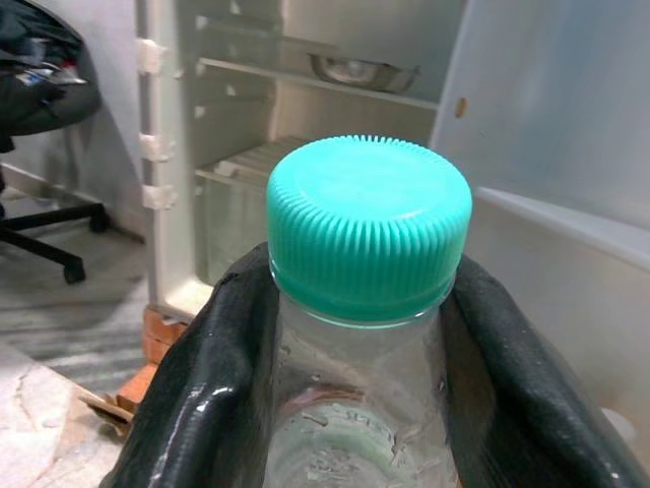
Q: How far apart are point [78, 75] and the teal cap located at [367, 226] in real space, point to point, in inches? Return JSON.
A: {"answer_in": 51.9}
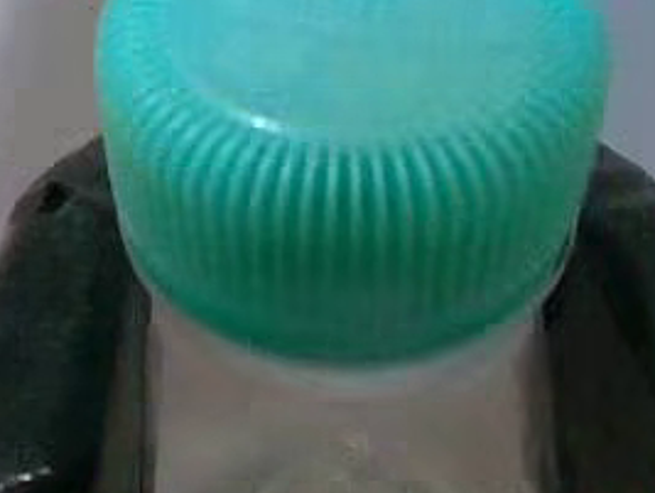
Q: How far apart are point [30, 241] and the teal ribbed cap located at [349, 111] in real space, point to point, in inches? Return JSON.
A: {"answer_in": 1.0}
